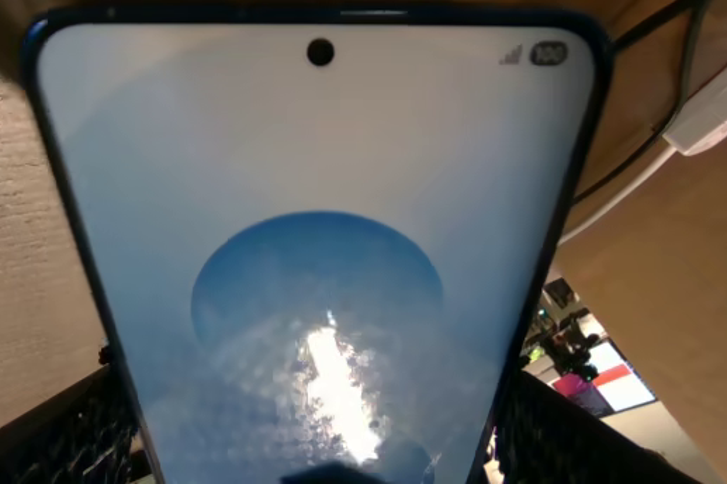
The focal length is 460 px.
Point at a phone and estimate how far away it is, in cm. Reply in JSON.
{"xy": [315, 158], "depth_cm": 6.5}
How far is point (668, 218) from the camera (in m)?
0.700
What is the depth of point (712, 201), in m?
0.654
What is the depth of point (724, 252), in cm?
65.2
